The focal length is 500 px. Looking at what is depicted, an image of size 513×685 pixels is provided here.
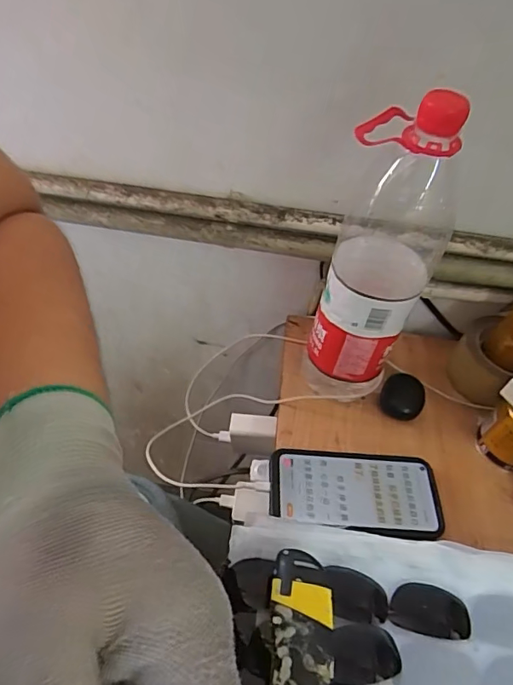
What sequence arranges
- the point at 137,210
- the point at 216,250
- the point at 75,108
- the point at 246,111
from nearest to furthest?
the point at 246,111
the point at 75,108
the point at 137,210
the point at 216,250

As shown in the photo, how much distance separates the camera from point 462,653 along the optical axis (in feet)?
1.082

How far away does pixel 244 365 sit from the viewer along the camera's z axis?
2.529 feet

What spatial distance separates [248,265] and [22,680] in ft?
1.700

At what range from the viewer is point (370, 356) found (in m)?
0.496

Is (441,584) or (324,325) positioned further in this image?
(324,325)

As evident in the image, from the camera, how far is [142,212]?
1.791 ft

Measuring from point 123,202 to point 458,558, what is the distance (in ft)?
1.479

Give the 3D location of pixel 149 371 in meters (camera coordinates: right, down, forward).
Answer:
(-0.172, 0.047, 0.791)

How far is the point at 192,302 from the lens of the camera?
0.685m

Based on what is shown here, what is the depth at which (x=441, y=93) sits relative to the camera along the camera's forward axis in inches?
13.64

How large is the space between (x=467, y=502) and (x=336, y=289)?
0.269 m

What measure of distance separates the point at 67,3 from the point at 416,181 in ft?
1.062

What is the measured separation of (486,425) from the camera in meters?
0.562

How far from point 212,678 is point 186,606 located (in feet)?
0.066

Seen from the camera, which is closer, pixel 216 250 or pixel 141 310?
pixel 216 250

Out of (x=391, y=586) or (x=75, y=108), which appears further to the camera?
(x=75, y=108)

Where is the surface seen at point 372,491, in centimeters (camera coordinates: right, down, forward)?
(11.5, 14.7, 49.4)

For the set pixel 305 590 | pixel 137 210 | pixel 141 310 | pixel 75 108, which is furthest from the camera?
pixel 141 310

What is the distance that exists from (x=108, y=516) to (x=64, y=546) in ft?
0.053

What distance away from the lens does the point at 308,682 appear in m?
0.287

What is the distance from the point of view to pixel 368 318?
45.7 cm

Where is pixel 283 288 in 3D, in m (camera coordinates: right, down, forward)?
(0.033, -0.068, 0.628)
